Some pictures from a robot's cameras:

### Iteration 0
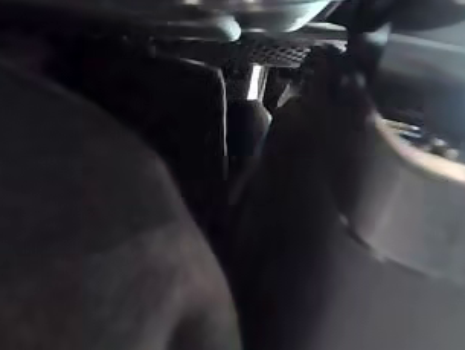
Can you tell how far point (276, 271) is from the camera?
About 65 millimeters.
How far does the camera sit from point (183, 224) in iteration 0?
About 62 millimeters.

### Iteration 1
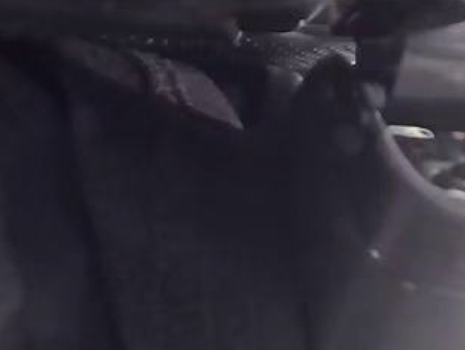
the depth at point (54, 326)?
About 65 millimeters.
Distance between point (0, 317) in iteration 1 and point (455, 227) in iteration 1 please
About 60 millimeters.
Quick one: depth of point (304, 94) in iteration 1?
About 70 millimeters.
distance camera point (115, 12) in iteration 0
About 59 millimeters.
